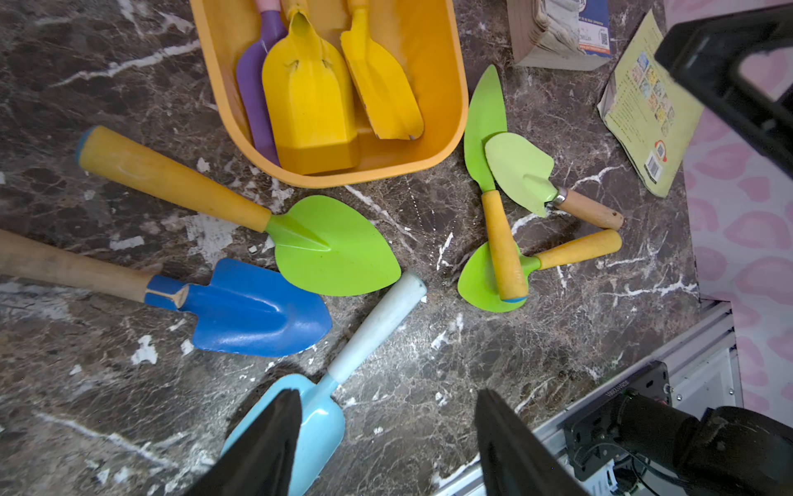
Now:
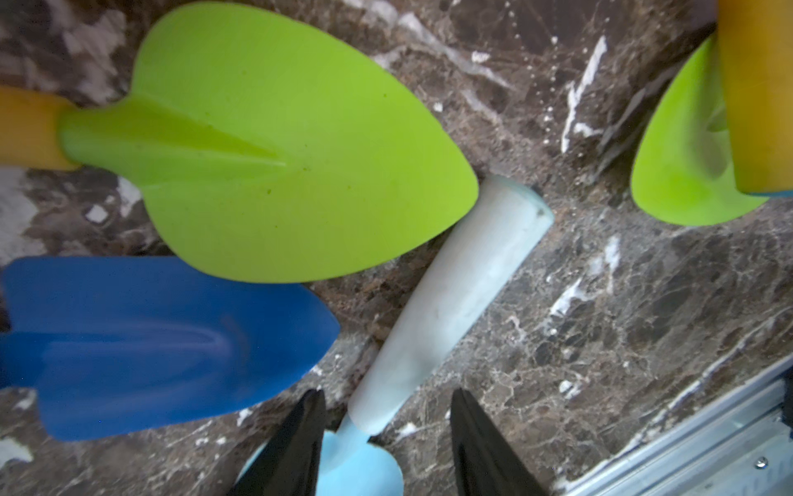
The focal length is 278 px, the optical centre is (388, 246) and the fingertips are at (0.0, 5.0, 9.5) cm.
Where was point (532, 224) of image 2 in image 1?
[417, 289]
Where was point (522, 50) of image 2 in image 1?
[422, 230]
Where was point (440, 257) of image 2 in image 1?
[383, 298]
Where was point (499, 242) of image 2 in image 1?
[405, 293]
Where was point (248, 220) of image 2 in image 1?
[310, 265]
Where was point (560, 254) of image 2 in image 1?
[436, 315]
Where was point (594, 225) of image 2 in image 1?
[451, 305]
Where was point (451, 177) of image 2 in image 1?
[391, 267]
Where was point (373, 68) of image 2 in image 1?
[369, 224]
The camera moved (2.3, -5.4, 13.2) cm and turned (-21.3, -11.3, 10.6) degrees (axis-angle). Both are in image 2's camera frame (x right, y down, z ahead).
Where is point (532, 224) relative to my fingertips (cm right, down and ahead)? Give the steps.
In image 1: (417, 289)
Lens distortion: small
Corrected for the turn = (417, 289) rotated by (21.3, 11.3, -10.6) degrees = (474, 172)
Parallax in x = 474 - 532 = -58 px
Pixels from centre = 474 - 388 = 86 px
Depth = (focal length * move right - pixels from centre * move ahead) / parallax = (278 * 2.3 - 86 * 13.2) / (-58) = (639.4 - 1135.2) / (-58) = -495.8 / (-58) = 8.5 cm
Right of the camera = (x - centre x) * depth / focal length = (532 - 388) * 8.5 / 278 = 4.4 cm
Down from the camera = (y - centre y) * depth / focal length = (224 - 246) * 8.5 / 278 = -0.7 cm
From the fingertips = (right, down, depth) - fingertips = (4.4, -0.7, 8.5) - (0.0, 5.0, 9.5) = (4.4, -5.7, -1.0) cm
Between the fingers? no
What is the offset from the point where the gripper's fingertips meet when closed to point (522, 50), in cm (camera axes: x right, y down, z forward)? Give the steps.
In image 1: (422, 230)
Lens distortion: small, but non-square pixels can throw off triangulation
Depth: about 9.5 cm
Right of the camera: about 4.6 cm
Down from the camera: about -6.3 cm
From the fingertips = (right, down, depth) - fingertips = (4.6, -6.3, 9.5) - (0.0, 5.0, 9.5) = (4.6, -11.3, 0.0) cm
Between the fingers? no
